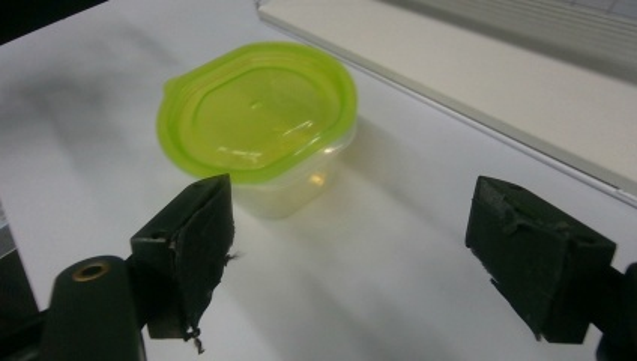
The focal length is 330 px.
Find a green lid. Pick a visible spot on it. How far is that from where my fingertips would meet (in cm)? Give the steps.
Where the fingertips would meet: at (343, 199), depth ~ 11.2 cm
Green lid: at (257, 109), depth ~ 17.7 cm
Ahead = object depth - fingertip depth = 17.7 - 11.2 = 6.5 cm
Right of the fingertips ~ -4.2 cm
Down from the fingertips ~ -4.5 cm
Distance = sqrt(ahead**2 + right**2 + down**2) = sqrt(6.5**2 + (-4.2)**2 + (-4.5)**2) = 9.0 cm
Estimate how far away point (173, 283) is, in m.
0.066
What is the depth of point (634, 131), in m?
0.188
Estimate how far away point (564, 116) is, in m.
0.202
